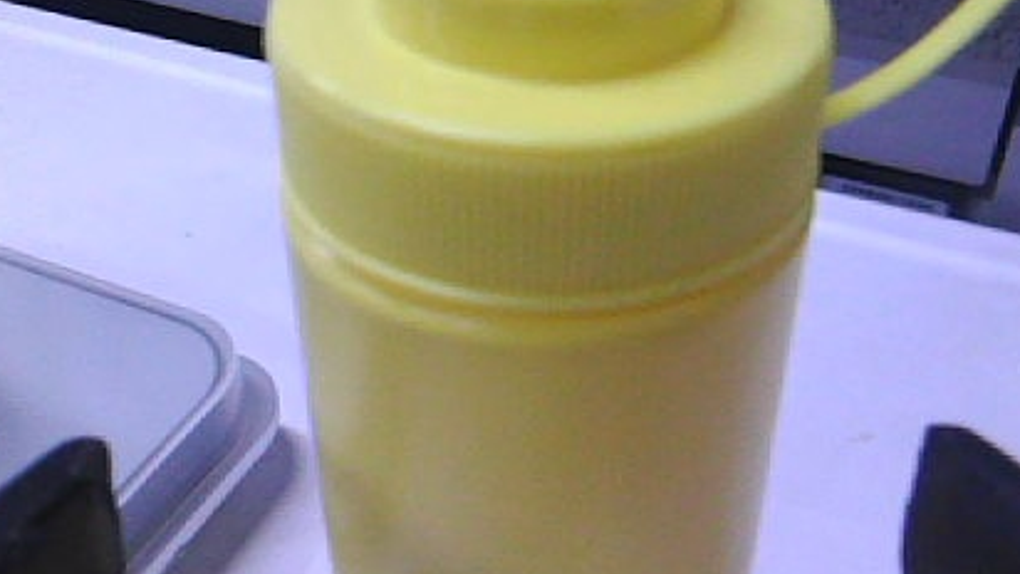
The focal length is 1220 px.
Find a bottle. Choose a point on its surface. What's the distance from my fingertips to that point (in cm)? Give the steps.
Where the fingertips would meet: pixel (545, 523), depth ≈ 11.7 cm
Bottle: pixel (553, 75), depth ≈ 11.6 cm
Ahead = object depth − fingertip depth = 11.6 − 11.7 = -0.1 cm
Right of the fingertips ≈ 0.1 cm
Down from the fingertips ≈ -4.3 cm
Straight-line distance = √(ahead² + right² + down²) = √((-0.1)² + 0.1² + (-4.3)²) = 4.3 cm
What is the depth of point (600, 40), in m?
0.114
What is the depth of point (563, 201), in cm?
10.8
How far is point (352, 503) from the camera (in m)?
0.142
